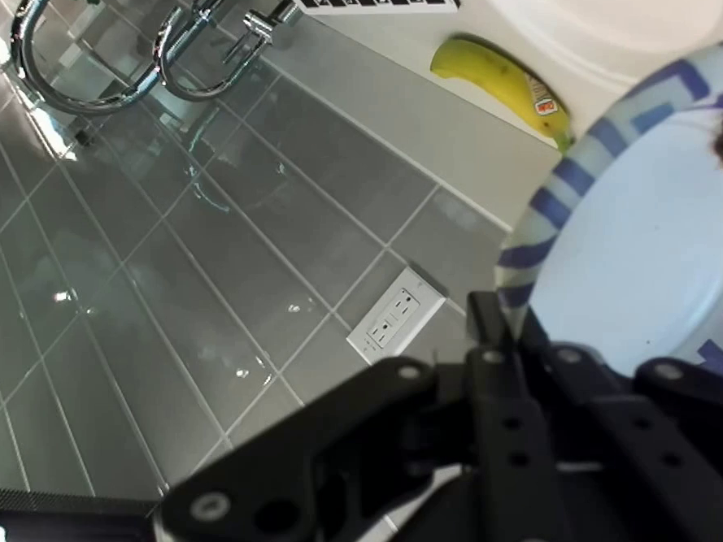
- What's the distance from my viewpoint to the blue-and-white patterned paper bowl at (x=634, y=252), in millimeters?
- Depth: 174 millimeters.
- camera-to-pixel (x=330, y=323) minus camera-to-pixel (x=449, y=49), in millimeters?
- The gap is 190 millimeters.
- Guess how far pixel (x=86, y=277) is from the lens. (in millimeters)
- Pixel (x=86, y=277) sits about 1145 millimeters away.
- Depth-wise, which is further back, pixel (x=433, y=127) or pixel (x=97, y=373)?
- I'd go with pixel (x=97, y=373).
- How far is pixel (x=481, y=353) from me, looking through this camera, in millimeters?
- It's 127 millimeters away.
